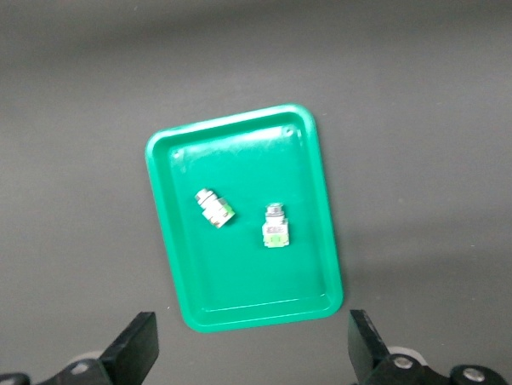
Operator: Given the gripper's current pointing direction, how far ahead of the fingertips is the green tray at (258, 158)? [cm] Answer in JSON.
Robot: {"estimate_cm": 36.8}
